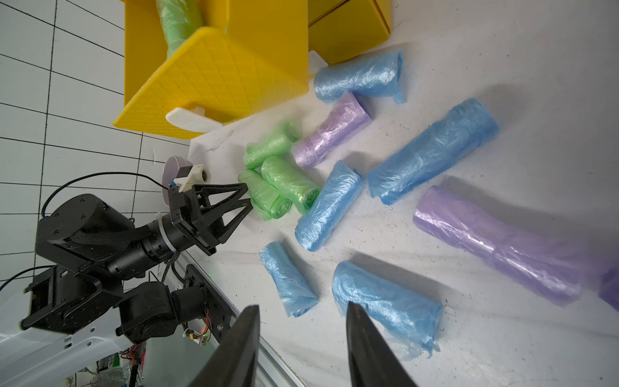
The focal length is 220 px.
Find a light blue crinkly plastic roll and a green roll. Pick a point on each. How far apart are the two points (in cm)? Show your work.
Light blue crinkly plastic roll: at (297, 296), depth: about 27.4 cm
Green roll: at (297, 188), depth: about 29.3 cm
Gap across the image: about 12.7 cm
Depth gap = 29.3 - 27.4 = 1.9 cm
Straight-line distance = sqrt(gap across the image^2 + depth gap^2) = sqrt(12.7^2 + 1.9^2) = 12.8 cm
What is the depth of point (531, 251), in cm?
14.6
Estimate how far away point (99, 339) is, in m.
0.34
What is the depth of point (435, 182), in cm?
21.5
